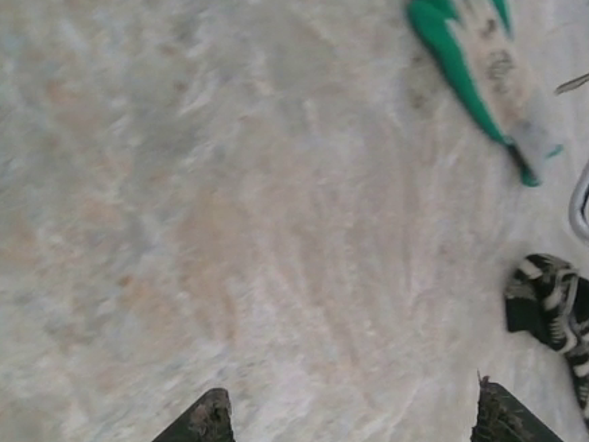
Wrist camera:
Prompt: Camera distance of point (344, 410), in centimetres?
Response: Maybe 28.2 cm.

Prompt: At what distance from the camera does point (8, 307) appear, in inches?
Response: 7.7 in, roughly.

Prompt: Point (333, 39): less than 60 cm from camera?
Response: yes

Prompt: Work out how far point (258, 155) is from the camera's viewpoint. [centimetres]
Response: Roughly 27.5 cm.

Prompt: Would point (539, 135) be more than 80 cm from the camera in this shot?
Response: no

